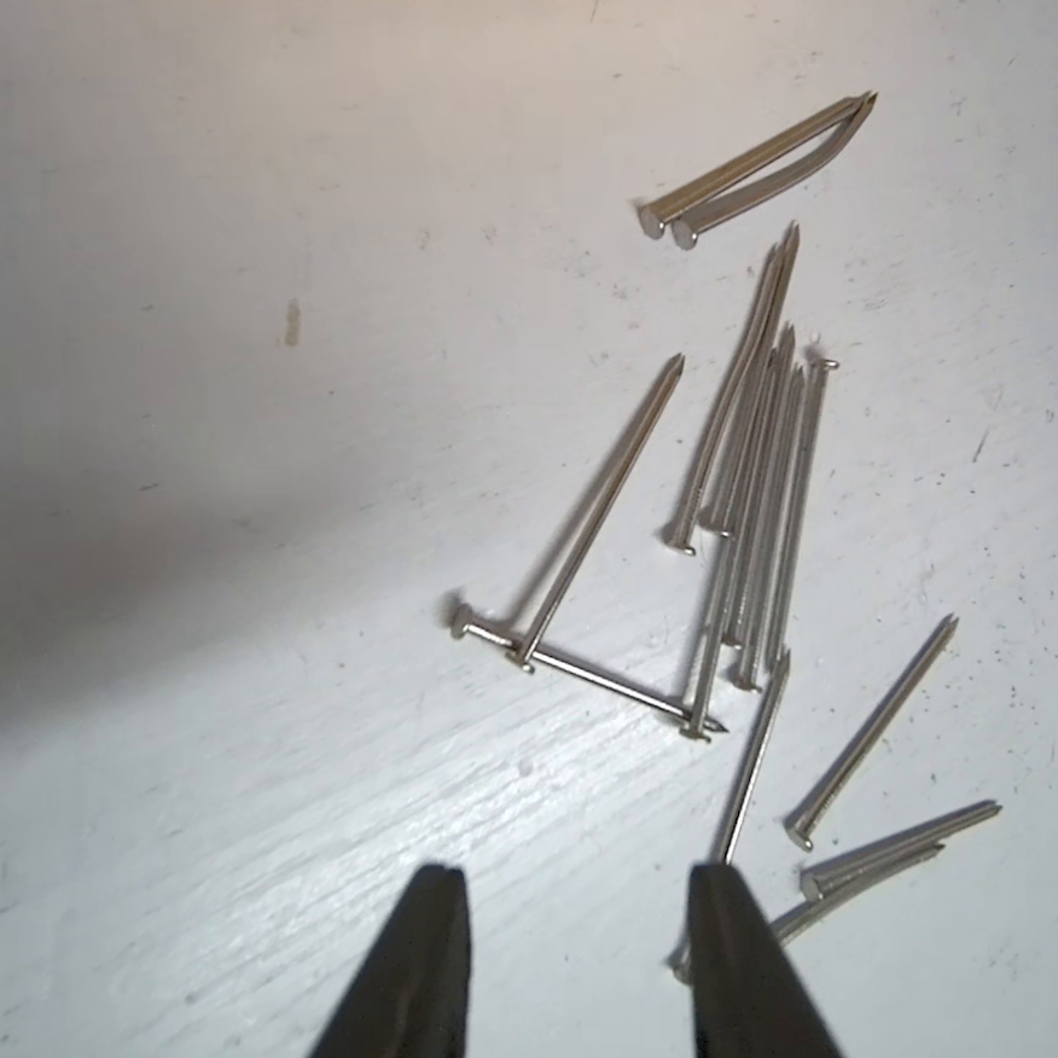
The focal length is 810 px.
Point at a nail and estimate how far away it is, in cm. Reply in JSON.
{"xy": [807, 813], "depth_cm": 20.3}
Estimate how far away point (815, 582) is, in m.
0.208
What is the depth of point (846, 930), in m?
0.214
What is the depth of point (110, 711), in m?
0.138
